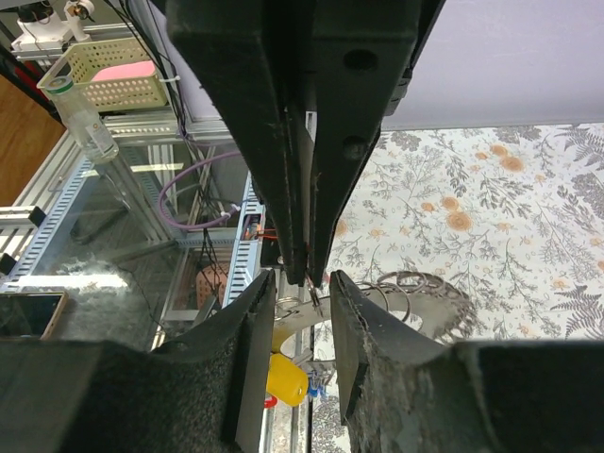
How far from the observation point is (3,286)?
58.4 cm

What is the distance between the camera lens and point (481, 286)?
1.709 ft

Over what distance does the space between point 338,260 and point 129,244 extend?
1.162ft

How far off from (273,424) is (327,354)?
0.105m

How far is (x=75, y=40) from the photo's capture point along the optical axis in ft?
3.771

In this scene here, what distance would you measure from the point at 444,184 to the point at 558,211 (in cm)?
18.1

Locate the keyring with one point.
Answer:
(408, 307)

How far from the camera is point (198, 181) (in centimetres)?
71.5

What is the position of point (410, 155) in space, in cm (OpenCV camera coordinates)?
(20.0, -14.4, 70.4)

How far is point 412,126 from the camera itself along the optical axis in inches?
30.30

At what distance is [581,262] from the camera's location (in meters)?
0.531

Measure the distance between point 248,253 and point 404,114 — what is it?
1.535ft

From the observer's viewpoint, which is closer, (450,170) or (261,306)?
(261,306)

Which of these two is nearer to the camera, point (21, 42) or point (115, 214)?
point (115, 214)

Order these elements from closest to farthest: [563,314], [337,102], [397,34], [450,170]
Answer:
1. [397,34]
2. [337,102]
3. [563,314]
4. [450,170]

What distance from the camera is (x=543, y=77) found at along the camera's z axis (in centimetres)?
72.4

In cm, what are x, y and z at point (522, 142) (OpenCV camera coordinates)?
(41.6, -17.0, 70.2)

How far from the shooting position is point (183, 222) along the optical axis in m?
0.648
